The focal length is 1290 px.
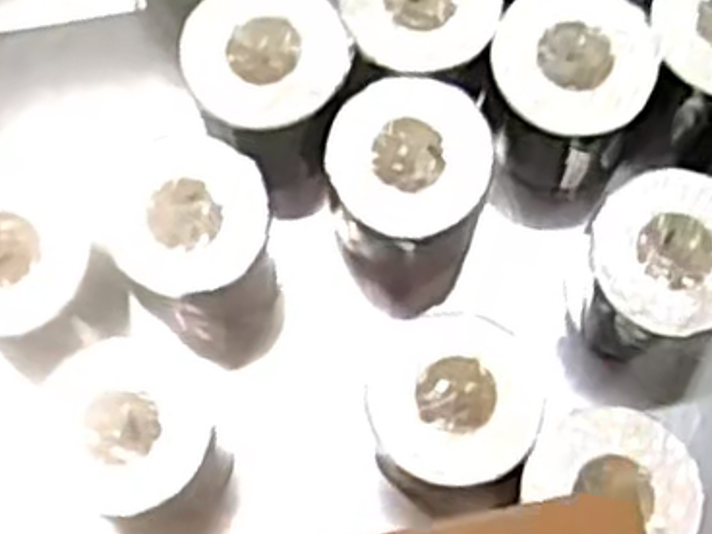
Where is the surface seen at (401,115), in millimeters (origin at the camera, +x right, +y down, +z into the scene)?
(26, -85, 720)

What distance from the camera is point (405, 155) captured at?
0.714 metres

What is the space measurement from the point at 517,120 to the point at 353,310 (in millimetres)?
170

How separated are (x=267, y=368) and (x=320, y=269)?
0.071 meters

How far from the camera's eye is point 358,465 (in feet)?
2.644

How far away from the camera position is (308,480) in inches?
31.92

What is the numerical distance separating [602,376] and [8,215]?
14.49 inches

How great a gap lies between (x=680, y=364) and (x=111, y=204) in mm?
355

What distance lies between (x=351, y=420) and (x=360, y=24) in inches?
9.78

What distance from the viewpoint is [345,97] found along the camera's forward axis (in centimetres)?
72.7

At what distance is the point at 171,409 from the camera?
0.688 metres

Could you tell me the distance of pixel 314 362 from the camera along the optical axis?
821 millimetres

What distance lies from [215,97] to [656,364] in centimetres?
31.2

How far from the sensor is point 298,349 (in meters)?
0.824

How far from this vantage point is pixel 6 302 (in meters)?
0.703

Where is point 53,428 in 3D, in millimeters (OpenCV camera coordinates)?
(-159, 85, 679)

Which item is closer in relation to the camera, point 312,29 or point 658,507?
point 658,507

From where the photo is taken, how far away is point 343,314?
32.44 inches

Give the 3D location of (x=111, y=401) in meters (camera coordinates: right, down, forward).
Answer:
(-0.129, 0.071, 0.681)
